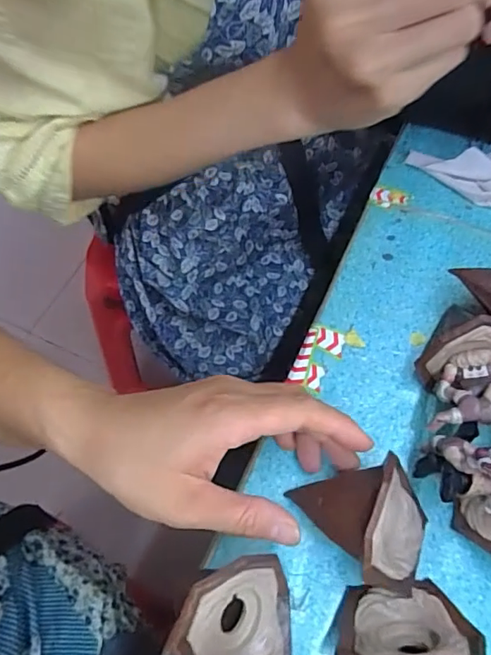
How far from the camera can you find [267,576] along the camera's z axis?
0.252m

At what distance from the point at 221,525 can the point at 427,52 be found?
0.238m

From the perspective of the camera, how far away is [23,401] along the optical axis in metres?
0.277

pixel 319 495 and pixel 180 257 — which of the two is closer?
pixel 319 495

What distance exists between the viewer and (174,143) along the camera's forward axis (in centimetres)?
31.7

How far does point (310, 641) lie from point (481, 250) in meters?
0.288

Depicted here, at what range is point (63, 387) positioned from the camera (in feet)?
0.930

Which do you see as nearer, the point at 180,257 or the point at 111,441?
the point at 111,441

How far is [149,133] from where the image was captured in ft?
1.066

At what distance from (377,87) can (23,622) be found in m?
0.416

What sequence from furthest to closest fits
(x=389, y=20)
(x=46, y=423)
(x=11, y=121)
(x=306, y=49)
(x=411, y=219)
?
1. (x=411, y=219)
2. (x=11, y=121)
3. (x=46, y=423)
4. (x=306, y=49)
5. (x=389, y=20)

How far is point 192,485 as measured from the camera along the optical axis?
25.2 cm

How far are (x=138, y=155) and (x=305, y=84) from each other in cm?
13.5

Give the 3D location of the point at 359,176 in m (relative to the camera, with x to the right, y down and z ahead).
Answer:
(0.131, -0.175, 0.576)

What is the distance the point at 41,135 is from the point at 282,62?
170mm

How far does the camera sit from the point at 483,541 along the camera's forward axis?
0.279 metres

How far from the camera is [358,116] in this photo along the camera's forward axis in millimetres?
252

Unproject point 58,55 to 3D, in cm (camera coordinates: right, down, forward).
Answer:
(-11.2, -16.3, 30.0)

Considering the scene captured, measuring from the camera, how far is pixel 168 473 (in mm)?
246

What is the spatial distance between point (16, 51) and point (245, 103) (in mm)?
137

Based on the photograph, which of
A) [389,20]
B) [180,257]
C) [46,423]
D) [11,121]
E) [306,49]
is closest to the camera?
[389,20]

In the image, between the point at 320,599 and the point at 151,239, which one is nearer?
the point at 320,599

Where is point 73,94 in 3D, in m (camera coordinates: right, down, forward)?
(-0.108, -0.147, 0.317)
